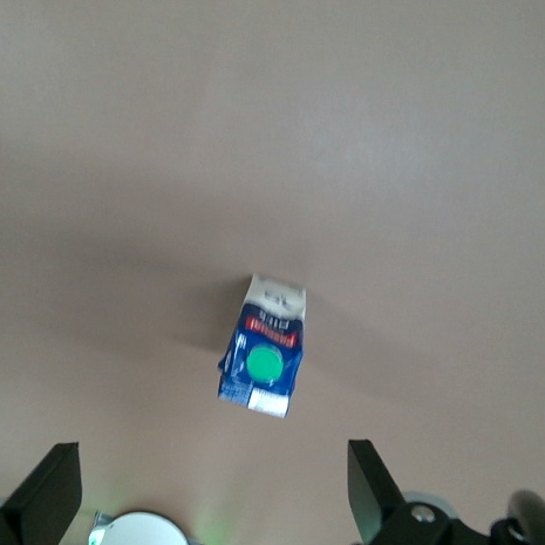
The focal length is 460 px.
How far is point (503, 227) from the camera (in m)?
0.580
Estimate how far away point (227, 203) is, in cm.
60.0
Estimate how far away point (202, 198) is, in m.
0.600
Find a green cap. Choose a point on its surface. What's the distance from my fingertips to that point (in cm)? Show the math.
Where the fingertips would meet: pixel (214, 448), depth ~ 16.4 cm
Green cap: pixel (263, 358), depth ~ 45.9 cm
Ahead = object depth - fingertip depth = 45.9 - 16.4 = 29.5 cm
Right of the fingertips ~ 3.0 cm
Down from the fingertips ~ 1.6 cm
Distance = sqrt(ahead**2 + right**2 + down**2) = sqrt(29.5**2 + 3.0**2 + 1.6**2) = 29.7 cm
